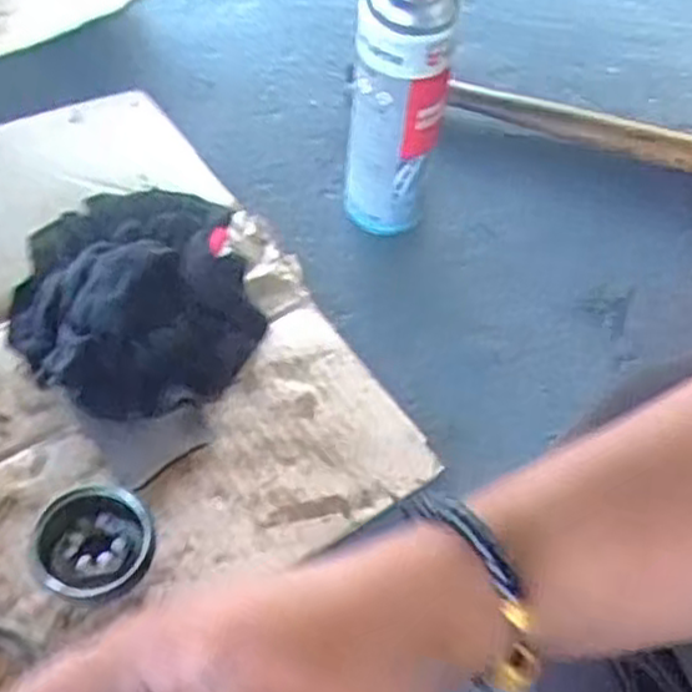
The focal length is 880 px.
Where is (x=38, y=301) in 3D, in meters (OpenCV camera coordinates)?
(-0.222, -0.032, 0.640)

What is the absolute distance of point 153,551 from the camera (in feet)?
1.730

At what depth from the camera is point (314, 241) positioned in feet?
2.285

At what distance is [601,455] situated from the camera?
0.256 m

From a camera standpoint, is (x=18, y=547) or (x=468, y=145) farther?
(x=468, y=145)

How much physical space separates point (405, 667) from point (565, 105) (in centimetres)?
65.8

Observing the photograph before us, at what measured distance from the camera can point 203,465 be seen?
1.920 feet

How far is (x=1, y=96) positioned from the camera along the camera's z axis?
0.717m

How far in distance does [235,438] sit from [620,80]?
0.492 meters

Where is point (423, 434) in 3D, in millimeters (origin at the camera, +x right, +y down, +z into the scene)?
(54, 62, 615)

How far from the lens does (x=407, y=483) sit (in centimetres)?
58.9

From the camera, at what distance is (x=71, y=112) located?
0.743 meters

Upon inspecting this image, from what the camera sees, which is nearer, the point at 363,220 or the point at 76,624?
the point at 76,624

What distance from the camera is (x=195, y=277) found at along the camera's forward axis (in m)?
0.641

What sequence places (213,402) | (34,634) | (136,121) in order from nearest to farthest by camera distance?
(34,634)
(213,402)
(136,121)

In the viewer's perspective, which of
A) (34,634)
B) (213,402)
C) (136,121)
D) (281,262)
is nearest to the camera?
(34,634)

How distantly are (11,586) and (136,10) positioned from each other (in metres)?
0.511

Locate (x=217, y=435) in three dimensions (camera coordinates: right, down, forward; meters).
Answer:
(-0.087, 0.061, 0.597)

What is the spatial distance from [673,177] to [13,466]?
567 millimetres

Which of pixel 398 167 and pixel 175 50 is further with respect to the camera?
pixel 175 50

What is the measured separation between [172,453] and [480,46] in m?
0.467

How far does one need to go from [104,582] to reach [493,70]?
0.545 meters

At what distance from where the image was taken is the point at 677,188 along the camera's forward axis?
0.742m
